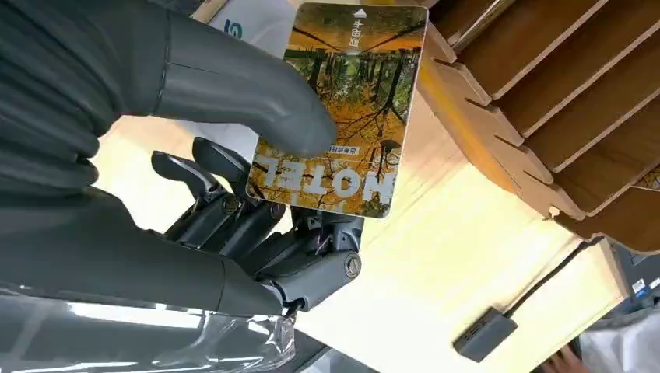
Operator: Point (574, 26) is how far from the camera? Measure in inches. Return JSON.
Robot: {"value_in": 6.0}
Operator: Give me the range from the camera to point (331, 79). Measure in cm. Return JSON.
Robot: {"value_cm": 12.4}
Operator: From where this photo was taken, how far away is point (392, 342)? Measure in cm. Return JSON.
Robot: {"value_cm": 36.4}
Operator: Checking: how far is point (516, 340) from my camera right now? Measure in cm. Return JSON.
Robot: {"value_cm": 44.0}
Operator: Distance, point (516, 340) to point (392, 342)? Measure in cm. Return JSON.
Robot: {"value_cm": 19.6}
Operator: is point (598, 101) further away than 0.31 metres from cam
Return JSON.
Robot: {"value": false}
